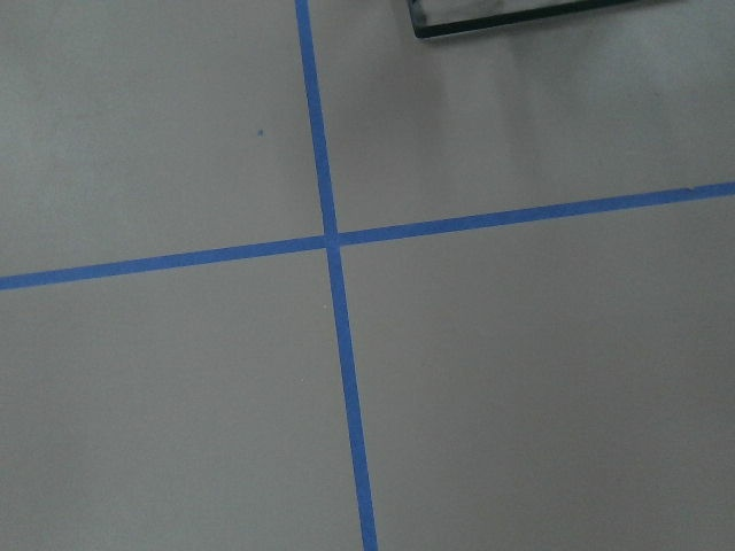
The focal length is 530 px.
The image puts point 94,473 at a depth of 383 millimeters.
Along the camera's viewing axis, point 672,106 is 402 millimeters out.
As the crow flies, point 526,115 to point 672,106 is 111 millimeters.
